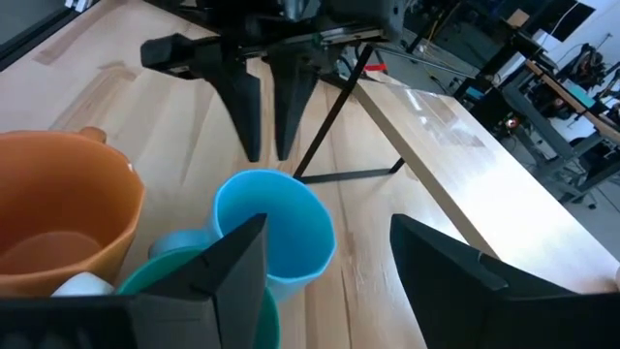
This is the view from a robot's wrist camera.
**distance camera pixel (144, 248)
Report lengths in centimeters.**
25.1 cm

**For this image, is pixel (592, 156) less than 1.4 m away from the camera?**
nope

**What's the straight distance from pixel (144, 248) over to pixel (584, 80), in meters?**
4.410 m

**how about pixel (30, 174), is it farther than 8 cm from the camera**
yep

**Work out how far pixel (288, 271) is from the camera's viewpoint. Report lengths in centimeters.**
24.2 cm

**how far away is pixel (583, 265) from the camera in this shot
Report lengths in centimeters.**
26.4 cm

